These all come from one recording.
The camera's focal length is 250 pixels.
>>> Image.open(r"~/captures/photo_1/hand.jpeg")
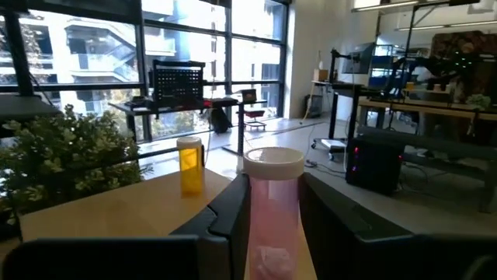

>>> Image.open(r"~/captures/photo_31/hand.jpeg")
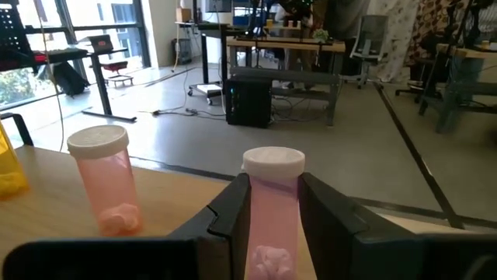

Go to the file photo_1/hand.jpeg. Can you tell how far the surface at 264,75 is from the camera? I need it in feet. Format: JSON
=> {"estimate_ft": 16.5}
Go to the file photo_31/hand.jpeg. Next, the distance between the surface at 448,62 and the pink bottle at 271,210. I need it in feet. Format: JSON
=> {"estimate_ft": 12.9}
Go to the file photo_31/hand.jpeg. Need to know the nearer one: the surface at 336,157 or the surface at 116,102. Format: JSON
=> {"estimate": "surface at 336,157"}
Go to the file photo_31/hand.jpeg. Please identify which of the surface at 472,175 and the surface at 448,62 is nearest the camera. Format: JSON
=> {"estimate": "surface at 472,175"}
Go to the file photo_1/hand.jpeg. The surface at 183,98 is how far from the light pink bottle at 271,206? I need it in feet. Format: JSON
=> {"estimate_ft": 7.8}
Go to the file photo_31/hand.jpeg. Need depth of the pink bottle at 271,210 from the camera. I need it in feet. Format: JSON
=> {"estimate_ft": 0.3}
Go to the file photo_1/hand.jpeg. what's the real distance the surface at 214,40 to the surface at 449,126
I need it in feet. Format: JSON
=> {"estimate_ft": 11.3}
